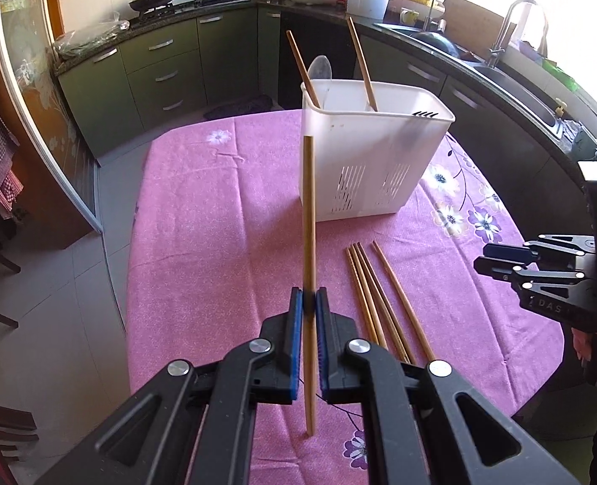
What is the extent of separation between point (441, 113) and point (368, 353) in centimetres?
24.7

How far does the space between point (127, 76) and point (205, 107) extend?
2.086 feet

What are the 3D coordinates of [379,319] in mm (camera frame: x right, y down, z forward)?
(84, 82, 256)

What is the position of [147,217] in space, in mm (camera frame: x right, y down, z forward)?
(-206, -33, 310)

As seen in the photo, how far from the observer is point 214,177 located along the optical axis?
13.81 inches

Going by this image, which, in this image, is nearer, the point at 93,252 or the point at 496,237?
the point at 496,237

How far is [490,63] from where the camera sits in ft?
2.177

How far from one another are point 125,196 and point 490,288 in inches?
62.95

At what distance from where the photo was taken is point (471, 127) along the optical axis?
622mm

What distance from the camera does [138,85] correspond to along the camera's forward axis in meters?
1.115

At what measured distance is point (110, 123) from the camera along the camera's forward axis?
46.64 inches

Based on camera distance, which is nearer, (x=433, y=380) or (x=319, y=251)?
(x=433, y=380)

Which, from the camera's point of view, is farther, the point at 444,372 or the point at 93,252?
the point at 93,252

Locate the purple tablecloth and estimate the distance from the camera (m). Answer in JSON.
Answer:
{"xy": [208, 226], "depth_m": 0.308}

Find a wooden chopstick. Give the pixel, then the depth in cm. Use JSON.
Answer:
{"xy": [307, 218], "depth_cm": 12.2}

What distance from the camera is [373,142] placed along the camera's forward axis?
21.2 centimetres

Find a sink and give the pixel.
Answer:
(516, 91)

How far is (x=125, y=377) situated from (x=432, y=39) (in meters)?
1.828

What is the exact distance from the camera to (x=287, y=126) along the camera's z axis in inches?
16.53

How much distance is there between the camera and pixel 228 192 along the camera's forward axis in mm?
337

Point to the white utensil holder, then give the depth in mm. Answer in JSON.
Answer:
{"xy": [369, 158], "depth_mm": 229}
